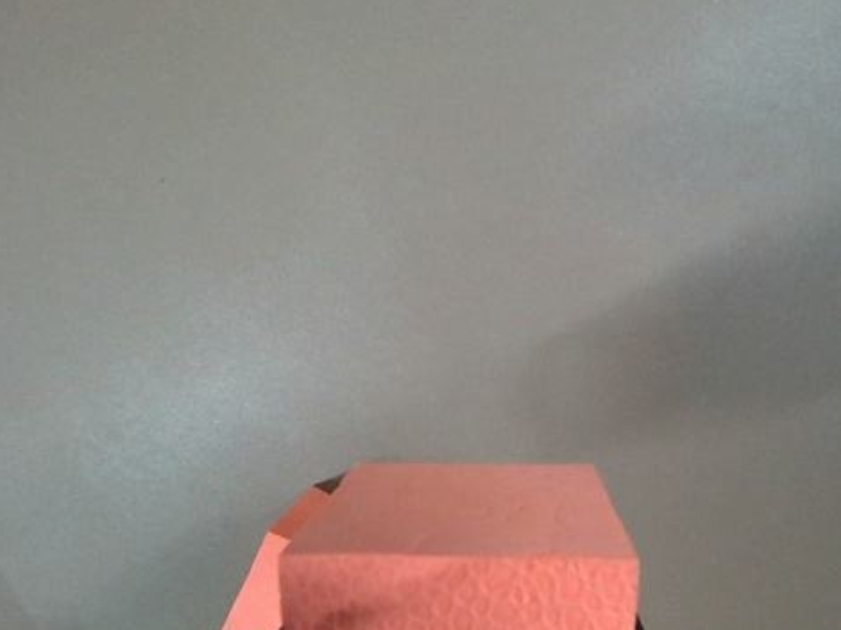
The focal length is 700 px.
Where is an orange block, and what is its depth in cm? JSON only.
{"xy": [458, 596], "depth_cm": 11.4}
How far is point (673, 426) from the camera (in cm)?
32.6
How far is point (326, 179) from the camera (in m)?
0.31
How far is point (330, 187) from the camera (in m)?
0.31
